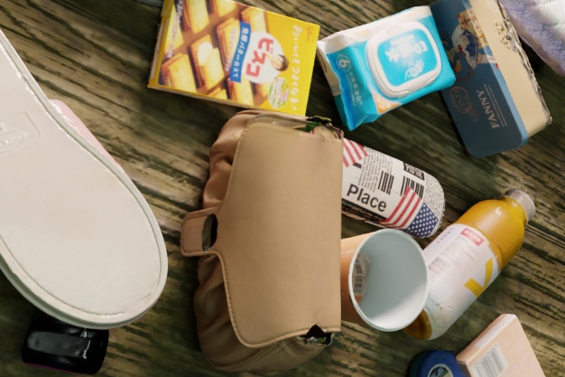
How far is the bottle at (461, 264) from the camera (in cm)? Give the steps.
Opposite edges: (530, 196), (403, 330)
Real span ≈ 18.1 cm
Span in the image = sqrt((530 - 403)^2 + (330 - 196)^2) = 185 px
Focal length ≈ 830 px
Depth = focal length * real span / span in the image = 830 * 18.1 / 185 = 81.2 cm
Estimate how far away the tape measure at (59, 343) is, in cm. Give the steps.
Opposite edges: (25, 335), (105, 357)
Real span ≈ 5.9 cm
Span in the image = sqrt((105 - 25)^2 + (357 - 335)^2) = 83 px
Depth = focal length * real span / span in the image = 830 * 5.9 / 83 = 59.0 cm
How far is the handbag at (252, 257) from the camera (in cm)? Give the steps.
Opposite edges: (262, 111), (258, 373)
Real span ≈ 20.5 cm
Span in the image = sqrt((262 - 258)^2 + (373 - 111)^2) = 262 px
Depth = focal length * real span / span in the image = 830 * 20.5 / 262 = 64.9 cm
